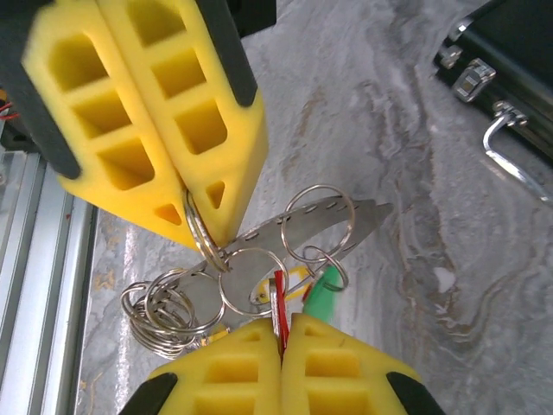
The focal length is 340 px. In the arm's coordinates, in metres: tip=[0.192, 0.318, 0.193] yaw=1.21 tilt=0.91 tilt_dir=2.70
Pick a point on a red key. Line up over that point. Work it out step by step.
Red key: at (276, 305)
Going straight down, the gripper lands at: (259, 361)
Offset right in the picture ≈ -0.001 m
Offset up in the picture ≈ 0.006 m
Picture right, in the arm's axes = (cos(yaw), sin(yaw)) = (cos(1.21), sin(1.21)) = (0.353, 0.936)
Picture up, in the arm's axes = (-sin(yaw), cos(yaw)) = (-0.936, 0.353)
Move = offset right × picture right + offset up × picture up = -0.001 × (0.353, 0.936) + 0.006 × (-0.936, 0.353) = (-0.006, 0.001) m
Goal = tip + move = (0.192, 0.318) + (-0.006, 0.001) = (0.186, 0.319) m
Length of the move = √((-0.006)² + 0.001²) = 0.006 m
Lined up to begin with (within 0.02 m)? 0.006 < 0.02, so yes
